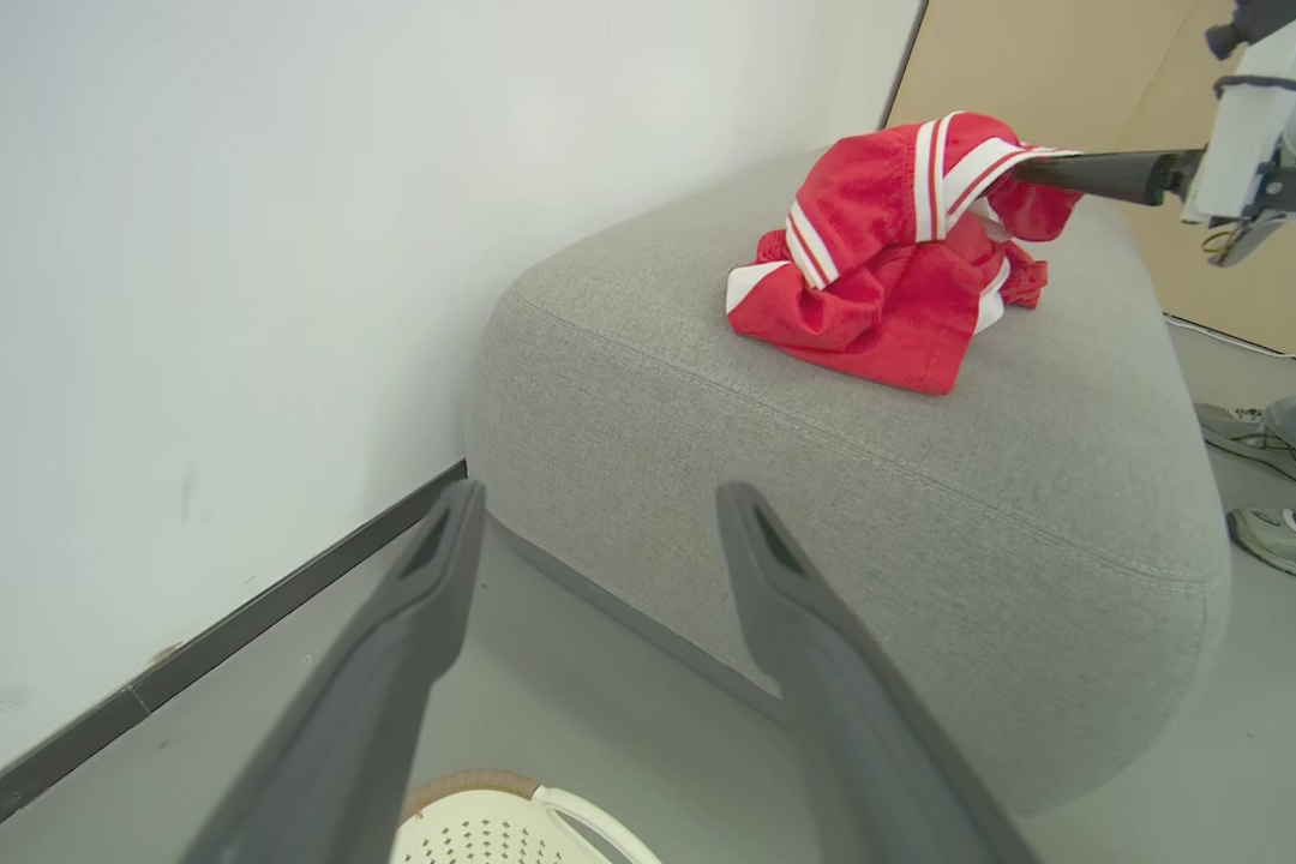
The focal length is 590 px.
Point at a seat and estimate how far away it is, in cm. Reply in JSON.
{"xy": [805, 479], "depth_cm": 35.9}
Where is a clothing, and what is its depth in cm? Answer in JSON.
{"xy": [876, 277], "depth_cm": 34.8}
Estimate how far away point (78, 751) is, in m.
0.43
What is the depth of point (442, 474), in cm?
69.2
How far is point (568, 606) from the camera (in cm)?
61.8
